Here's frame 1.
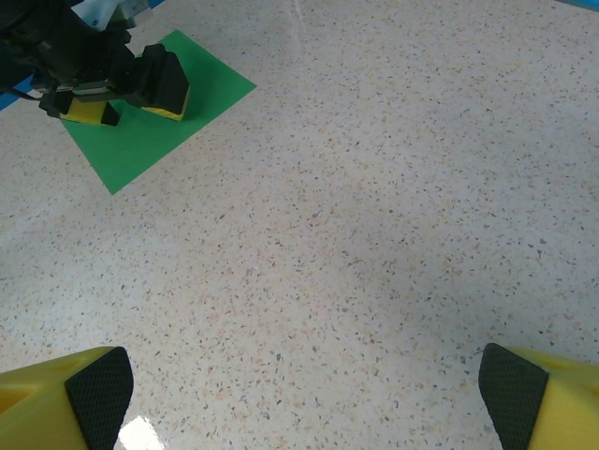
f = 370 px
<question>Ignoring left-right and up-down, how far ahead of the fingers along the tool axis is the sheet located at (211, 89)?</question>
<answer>Roughly 38.4 cm.</answer>
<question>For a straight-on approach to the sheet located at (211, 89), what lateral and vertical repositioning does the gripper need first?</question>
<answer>About 10.8 cm to the left and 2.9 cm up.</answer>
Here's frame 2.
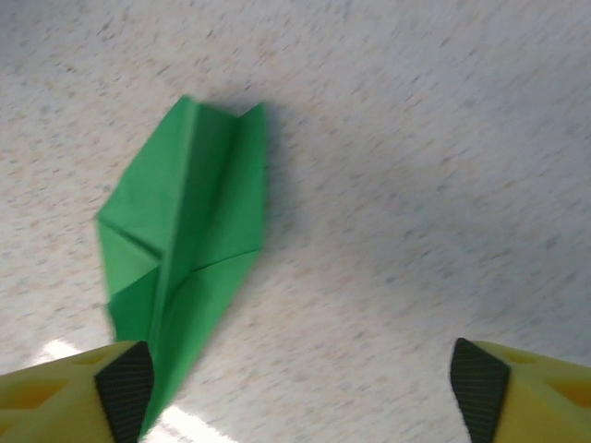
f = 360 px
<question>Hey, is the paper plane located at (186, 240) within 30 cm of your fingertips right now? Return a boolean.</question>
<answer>true</answer>
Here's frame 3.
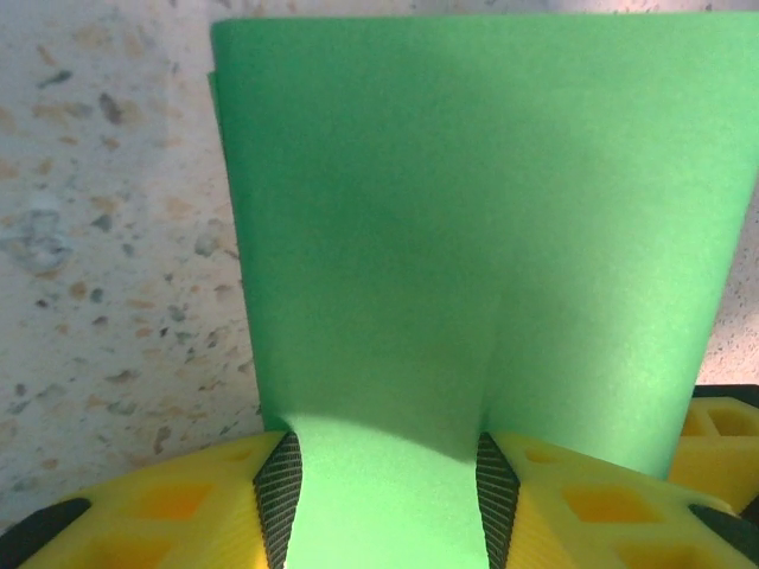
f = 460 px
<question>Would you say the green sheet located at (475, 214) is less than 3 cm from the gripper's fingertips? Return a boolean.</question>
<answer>false</answer>
